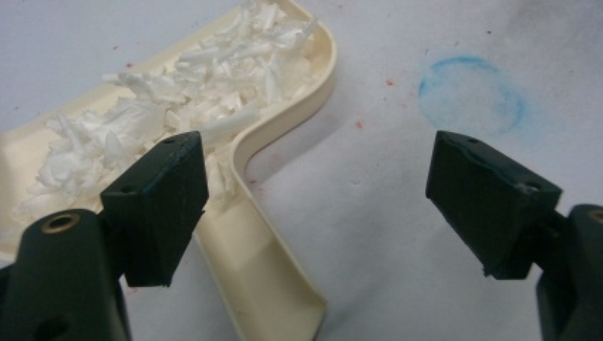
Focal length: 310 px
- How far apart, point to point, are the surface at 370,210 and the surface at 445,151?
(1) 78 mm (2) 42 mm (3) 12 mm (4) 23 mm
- 2
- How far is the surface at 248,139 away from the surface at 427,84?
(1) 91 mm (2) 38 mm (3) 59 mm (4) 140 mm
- 1
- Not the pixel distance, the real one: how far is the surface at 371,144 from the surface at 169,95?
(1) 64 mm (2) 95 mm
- 2
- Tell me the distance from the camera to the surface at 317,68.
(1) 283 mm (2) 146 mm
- 2
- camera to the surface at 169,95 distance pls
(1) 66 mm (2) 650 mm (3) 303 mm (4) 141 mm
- 4
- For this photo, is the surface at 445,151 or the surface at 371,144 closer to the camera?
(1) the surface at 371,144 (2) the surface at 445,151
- 2
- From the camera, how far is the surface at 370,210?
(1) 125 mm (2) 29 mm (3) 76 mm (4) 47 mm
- 1
